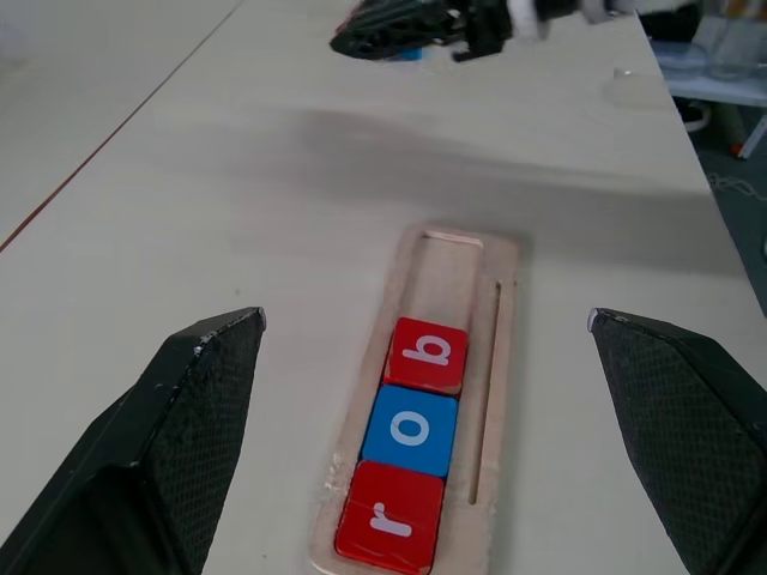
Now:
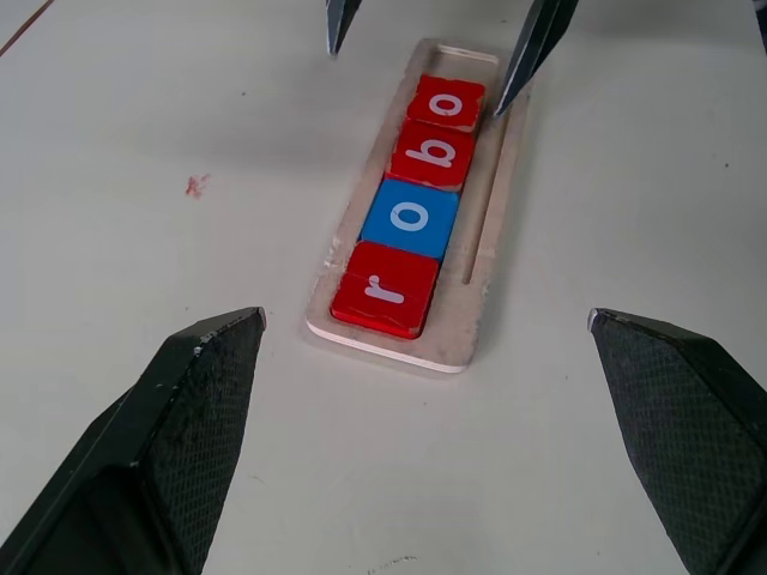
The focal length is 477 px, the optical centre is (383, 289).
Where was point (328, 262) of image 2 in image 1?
[330, 484]
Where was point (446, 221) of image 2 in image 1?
[447, 430]
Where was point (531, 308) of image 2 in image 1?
[541, 524]
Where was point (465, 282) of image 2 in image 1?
[471, 501]
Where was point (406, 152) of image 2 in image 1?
[403, 352]
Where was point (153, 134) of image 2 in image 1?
[147, 335]
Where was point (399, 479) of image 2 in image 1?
out of view
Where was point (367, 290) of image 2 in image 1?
[372, 522]
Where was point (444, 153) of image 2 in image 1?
[439, 350]
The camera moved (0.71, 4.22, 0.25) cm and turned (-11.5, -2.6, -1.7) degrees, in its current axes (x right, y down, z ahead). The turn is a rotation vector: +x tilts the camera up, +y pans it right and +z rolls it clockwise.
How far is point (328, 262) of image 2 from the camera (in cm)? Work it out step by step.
In image 1: (330, 484)
Lens distortion: small
Corrected for the turn = (330, 484) rotated by (11.5, 2.6, 1.7) degrees = (350, 378)
Shift in y = 378 − 262 = 116 px
Pixels from centre = 378 − 289 = 89 px
Depth = (focal length × move down − pixels from centre × move ahead) ÷ shift = (477 × 4.22 − 89 × 0.25) ÷ 116 = (2012.94 − 22.25) ÷ 116 = 1990.69 ÷ 116 = 17.2 cm
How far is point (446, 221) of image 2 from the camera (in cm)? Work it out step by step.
In image 1: (447, 430)
Lens distortion: small
Corrected for the turn = (447, 430) rotated by (11.5, 2.6, 1.7) degrees = (464, 333)
Shift in y = 333 − 221 = 112 px
Pixels from centre = 333 − 289 = 44 px
Depth = (focal length × move down − pixels from centre × move ahead) ÷ shift = (477 × 4.22 − 44 × 0.25) ÷ 112 = (2012.94 − 11) ÷ 112 = 2001.94 ÷ 112 = 17.9 cm
